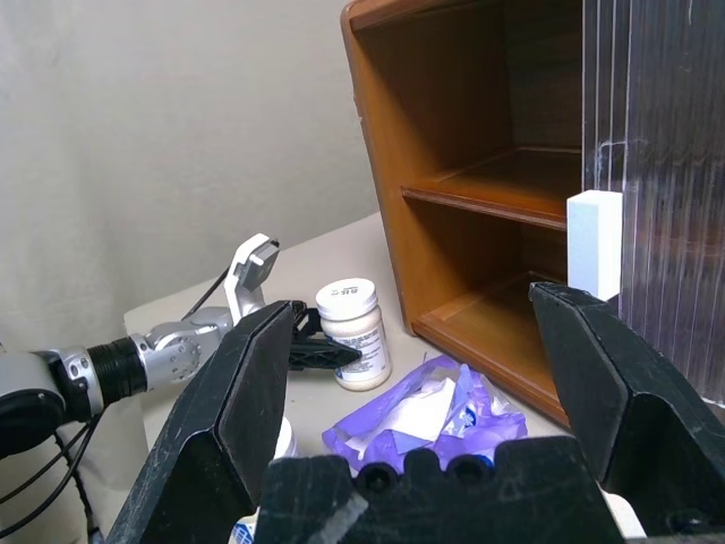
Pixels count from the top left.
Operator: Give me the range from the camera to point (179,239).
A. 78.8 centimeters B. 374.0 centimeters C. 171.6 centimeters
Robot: A.
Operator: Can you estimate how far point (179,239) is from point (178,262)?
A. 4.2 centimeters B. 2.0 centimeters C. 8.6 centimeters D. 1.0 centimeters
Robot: A.
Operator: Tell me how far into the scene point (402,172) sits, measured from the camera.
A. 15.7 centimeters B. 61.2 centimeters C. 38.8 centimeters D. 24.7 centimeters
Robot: C.
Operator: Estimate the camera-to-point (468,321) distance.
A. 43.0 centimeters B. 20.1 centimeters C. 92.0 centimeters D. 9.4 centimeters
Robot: A.
